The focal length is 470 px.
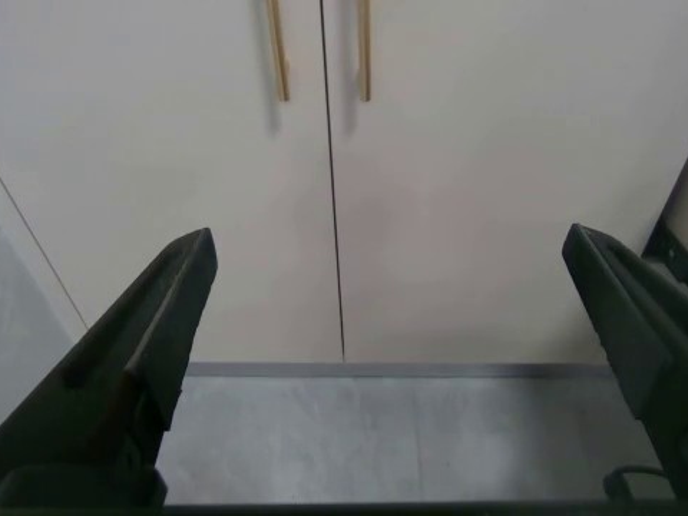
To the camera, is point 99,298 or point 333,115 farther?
point 99,298

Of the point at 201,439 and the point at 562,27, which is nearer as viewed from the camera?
the point at 562,27

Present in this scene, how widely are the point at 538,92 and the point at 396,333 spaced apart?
1.373ft

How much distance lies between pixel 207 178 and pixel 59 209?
20.3 centimetres

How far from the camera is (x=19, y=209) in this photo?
0.610m

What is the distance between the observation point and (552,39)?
461 millimetres

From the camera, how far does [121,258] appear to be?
2.171ft

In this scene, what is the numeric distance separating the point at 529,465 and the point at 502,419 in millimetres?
88

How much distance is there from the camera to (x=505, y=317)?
0.726 meters

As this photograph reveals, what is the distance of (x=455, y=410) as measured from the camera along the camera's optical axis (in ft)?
2.848

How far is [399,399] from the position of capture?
889 millimetres

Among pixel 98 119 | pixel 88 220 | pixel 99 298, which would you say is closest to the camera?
pixel 98 119

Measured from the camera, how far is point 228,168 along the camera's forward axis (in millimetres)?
566

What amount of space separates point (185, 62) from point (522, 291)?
0.533 m

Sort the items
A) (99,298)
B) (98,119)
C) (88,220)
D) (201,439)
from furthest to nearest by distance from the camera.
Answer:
1. (201,439)
2. (99,298)
3. (88,220)
4. (98,119)

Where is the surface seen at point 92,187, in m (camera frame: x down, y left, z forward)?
(-0.087, 0.307, 0.586)

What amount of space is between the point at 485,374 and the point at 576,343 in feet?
0.668

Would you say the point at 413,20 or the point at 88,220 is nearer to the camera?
the point at 413,20

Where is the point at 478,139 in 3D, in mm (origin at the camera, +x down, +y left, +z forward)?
(-135, -154, 536)

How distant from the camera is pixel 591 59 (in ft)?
1.550

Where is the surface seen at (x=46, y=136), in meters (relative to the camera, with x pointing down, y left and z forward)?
(-0.137, 0.336, 0.543)

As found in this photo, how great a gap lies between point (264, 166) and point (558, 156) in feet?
1.135

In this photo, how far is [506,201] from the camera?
589 mm
